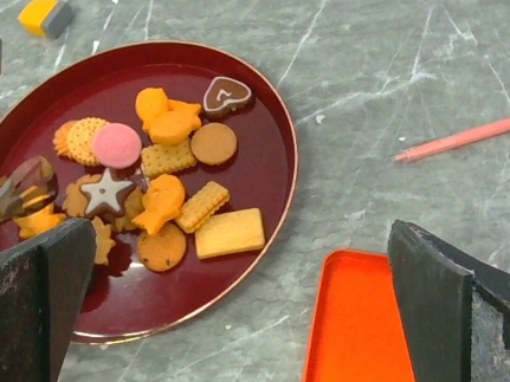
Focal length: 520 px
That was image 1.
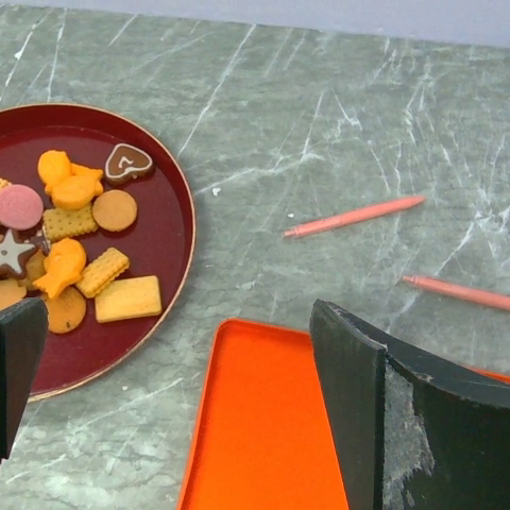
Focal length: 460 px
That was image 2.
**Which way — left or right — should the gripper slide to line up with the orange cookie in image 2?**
left

